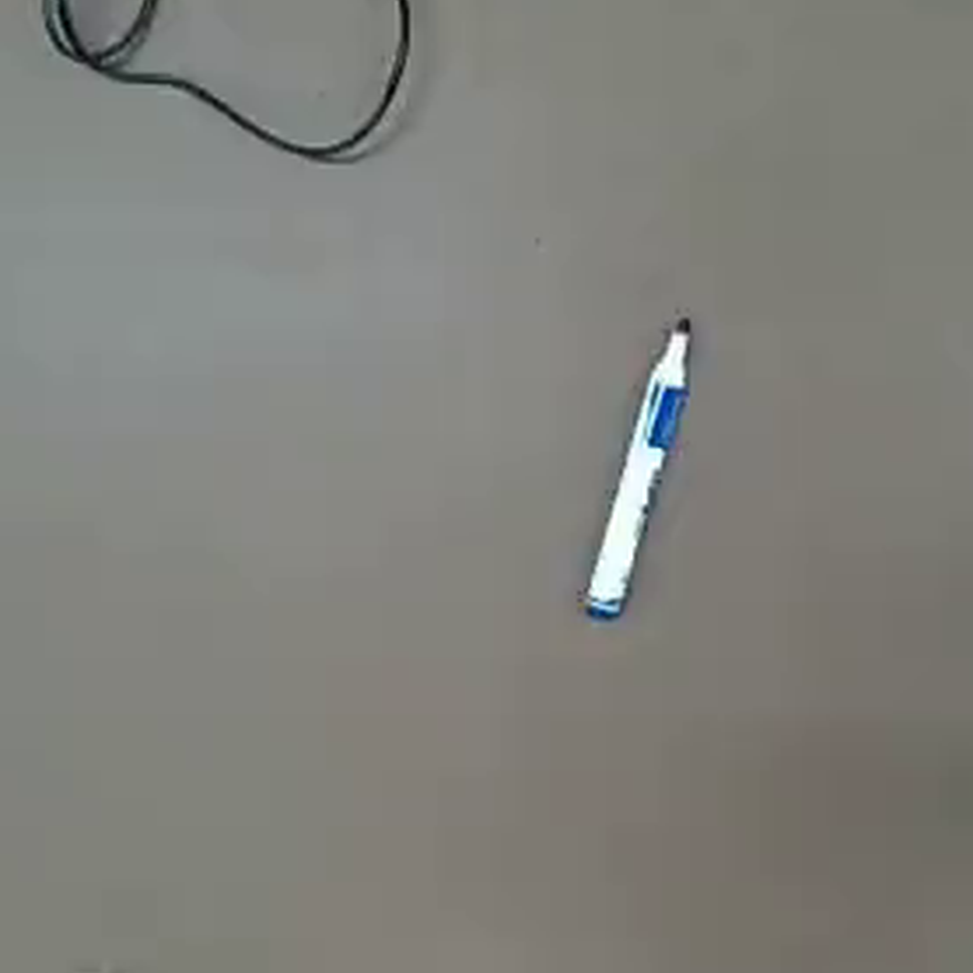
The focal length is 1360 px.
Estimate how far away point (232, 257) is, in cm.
60.8
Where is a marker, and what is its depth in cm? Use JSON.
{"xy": [635, 467], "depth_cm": 60.1}
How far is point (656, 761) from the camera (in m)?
0.623
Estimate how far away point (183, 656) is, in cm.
62.7
